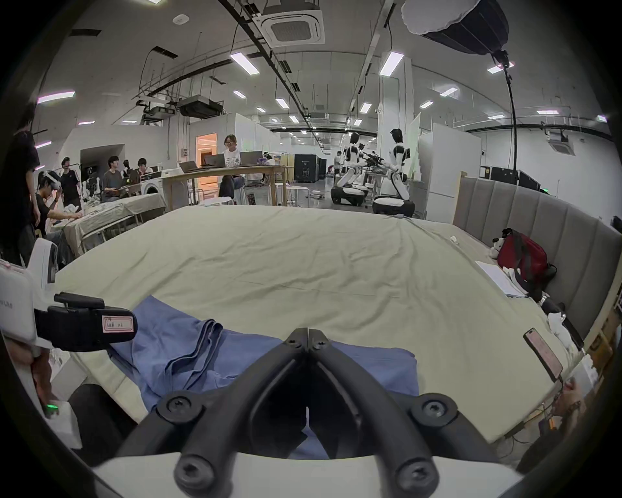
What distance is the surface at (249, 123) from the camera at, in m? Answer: 6.32
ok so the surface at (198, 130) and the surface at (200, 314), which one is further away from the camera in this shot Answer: surface at (198, 130)
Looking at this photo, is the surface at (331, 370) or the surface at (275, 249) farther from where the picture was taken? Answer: surface at (275, 249)
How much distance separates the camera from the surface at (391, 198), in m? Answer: 2.84
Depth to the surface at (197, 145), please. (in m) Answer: 5.86
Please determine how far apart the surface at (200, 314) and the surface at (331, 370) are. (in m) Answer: 0.31
